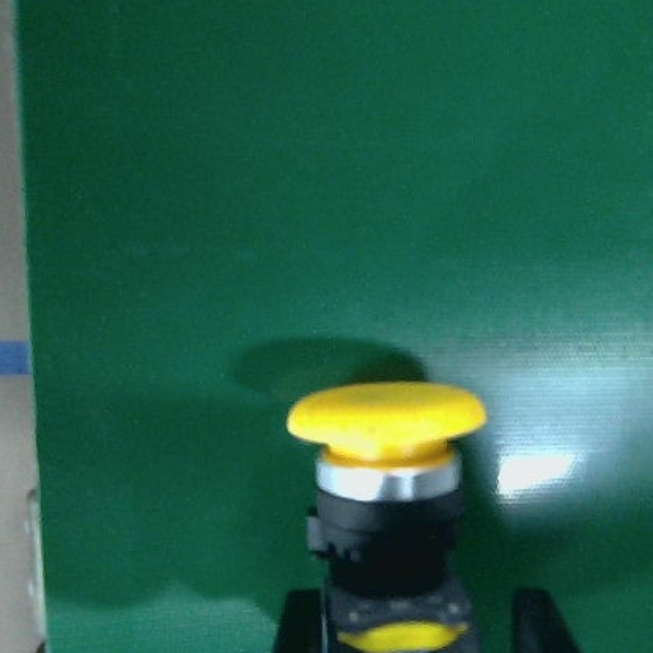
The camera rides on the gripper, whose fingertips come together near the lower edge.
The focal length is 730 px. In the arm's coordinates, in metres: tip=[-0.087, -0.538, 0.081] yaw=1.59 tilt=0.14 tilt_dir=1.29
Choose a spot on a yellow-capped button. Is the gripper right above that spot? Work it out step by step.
Yellow-capped button: at (386, 441)
Spot straight below the gripper: (423, 626)
Gap right in the picture ≈ -0.010 m
Gap up in the picture ≈ 0.045 m
Picture right, in the arm's axes = (cos(yaw), sin(yaw)) = (cos(1.59), sin(1.59)) = (-0.019, 1.000)
Picture up, in the arm's axes = (-sin(yaw), cos(yaw)) = (-1.000, -0.019)
Move = gap right × picture right + gap up × picture up = -0.010 × (-0.019, 1.000) + 0.045 × (-1.000, -0.019) = (-0.045, -0.011) m
Target = tip + move = (-0.087, -0.538) + (-0.045, -0.011) = (-0.132, -0.549) m
Length of the move = √((-0.045)² + (-0.011)²) = 0.046 m
Lined up (within 0.02 m)? 0.046 ≥ 0.02, so no
